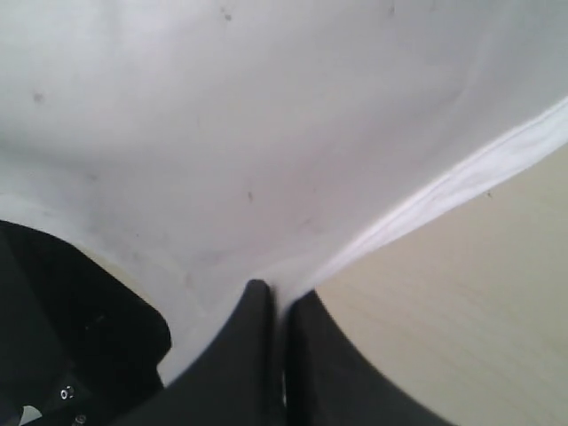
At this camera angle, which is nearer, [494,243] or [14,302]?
[494,243]

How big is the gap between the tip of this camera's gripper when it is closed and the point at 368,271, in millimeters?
158

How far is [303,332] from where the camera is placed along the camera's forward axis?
0.289ft

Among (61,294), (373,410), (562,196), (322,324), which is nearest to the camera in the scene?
(373,410)

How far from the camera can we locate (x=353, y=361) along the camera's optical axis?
7.8cm

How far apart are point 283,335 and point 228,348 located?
0.028 meters

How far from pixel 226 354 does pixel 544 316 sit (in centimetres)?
20.9

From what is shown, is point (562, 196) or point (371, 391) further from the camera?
point (562, 196)

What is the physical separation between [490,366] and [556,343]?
35mm

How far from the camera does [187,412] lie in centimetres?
6.1

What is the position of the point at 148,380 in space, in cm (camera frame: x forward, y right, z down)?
(34.5, -10.4, 14.5)

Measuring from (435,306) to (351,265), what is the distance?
0.175ft

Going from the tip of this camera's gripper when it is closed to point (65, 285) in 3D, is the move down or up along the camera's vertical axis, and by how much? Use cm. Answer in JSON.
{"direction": "down", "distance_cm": 5.9}

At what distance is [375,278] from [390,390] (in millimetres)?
202

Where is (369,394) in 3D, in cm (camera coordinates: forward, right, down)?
(6.8, 1.3, 3.1)

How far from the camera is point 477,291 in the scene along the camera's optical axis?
24.1cm

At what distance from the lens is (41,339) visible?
18.23 inches

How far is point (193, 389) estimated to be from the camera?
0.068m

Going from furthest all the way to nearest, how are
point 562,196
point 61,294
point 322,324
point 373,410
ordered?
point 61,294, point 562,196, point 322,324, point 373,410

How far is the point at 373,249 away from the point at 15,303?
0.382 meters

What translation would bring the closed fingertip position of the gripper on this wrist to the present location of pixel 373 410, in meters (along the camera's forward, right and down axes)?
(-0.057, 0.013, -0.001)

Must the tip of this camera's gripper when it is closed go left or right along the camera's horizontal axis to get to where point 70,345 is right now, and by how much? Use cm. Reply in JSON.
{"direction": "left", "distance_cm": 22.5}

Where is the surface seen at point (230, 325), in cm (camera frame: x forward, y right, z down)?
(9.1, -1.1, 2.7)

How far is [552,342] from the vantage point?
224mm

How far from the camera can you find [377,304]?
26.5 cm

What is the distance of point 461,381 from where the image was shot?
0.242m
